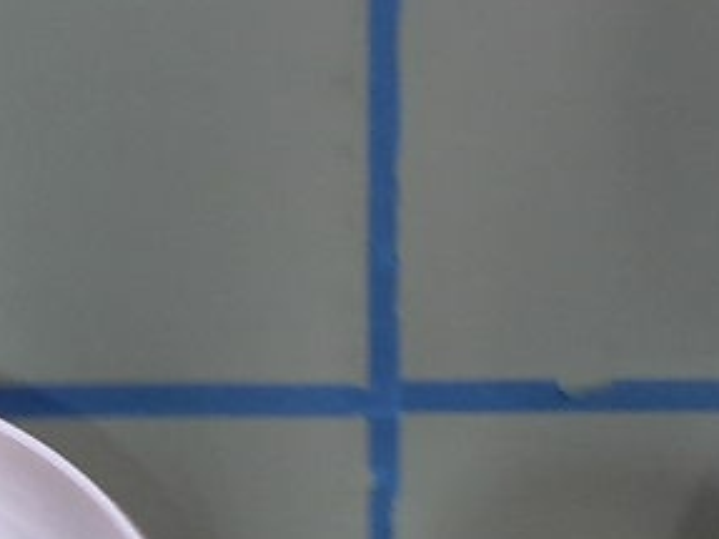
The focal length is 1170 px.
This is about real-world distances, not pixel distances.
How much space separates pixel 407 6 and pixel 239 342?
109 mm

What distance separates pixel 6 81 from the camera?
33.4 cm

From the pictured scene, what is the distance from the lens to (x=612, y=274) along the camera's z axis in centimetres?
35.9

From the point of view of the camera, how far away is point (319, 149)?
13.66 inches

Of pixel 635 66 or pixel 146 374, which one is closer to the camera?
pixel 146 374

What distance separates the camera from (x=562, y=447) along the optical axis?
356mm

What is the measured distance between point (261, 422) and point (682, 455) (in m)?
0.131

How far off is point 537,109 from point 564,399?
0.287 ft

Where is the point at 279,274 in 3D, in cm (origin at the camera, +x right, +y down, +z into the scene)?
(-2.4, 0.2, 34.5)

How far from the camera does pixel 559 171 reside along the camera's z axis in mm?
357

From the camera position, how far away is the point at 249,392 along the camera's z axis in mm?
343

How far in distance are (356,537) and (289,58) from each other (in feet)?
0.466

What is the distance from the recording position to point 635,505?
1.180ft

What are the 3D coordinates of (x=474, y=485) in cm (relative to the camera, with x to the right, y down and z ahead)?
(3.5, 6.5, 35.2)

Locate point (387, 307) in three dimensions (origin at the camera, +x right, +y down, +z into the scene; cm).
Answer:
(0.8, 1.1, 34.9)

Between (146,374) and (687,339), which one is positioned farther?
(687,339)

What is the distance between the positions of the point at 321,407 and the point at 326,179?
0.220 ft

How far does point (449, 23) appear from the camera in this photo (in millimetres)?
353

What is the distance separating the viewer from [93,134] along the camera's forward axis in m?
0.338

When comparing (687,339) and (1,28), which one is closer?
(1,28)

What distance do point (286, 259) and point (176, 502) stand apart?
0.078m
